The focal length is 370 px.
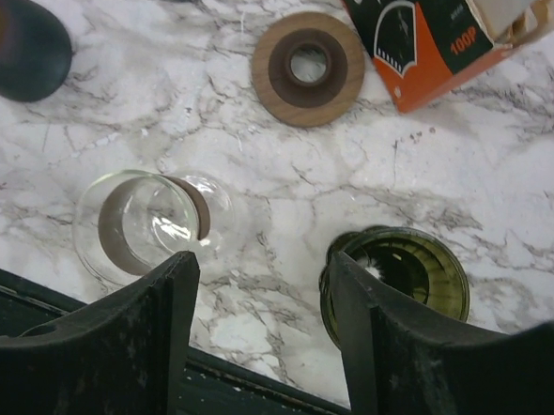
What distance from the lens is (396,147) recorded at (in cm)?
33.9

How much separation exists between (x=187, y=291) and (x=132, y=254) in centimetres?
15.0

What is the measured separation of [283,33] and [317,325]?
0.882ft

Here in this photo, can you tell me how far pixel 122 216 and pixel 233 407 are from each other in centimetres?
22.2

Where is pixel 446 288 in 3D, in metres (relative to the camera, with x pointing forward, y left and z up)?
(0.274, -0.127, -0.061)

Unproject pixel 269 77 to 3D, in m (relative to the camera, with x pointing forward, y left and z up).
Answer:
(0.327, 0.006, 0.115)

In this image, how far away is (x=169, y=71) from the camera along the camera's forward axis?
13.54 inches

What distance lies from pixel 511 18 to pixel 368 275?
0.176m

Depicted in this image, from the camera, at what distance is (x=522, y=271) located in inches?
13.33

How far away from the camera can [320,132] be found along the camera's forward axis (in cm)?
34.1

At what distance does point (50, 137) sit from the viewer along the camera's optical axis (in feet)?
1.151

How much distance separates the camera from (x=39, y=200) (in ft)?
1.161

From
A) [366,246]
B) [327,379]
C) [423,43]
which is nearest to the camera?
[423,43]

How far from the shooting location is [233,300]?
35.0 cm

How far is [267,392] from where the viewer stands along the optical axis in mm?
353

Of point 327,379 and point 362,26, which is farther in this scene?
point 327,379

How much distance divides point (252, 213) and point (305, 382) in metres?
0.171

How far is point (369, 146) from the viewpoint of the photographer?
1.114ft

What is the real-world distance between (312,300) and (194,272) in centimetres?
22.5

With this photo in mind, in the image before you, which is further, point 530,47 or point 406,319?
point 530,47

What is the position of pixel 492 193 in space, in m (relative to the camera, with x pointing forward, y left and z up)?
(0.337, -0.198, 0.013)

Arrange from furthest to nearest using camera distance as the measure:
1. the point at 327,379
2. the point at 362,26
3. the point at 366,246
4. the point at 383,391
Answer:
1. the point at 327,379
2. the point at 362,26
3. the point at 366,246
4. the point at 383,391

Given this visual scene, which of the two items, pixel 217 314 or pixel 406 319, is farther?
pixel 217 314
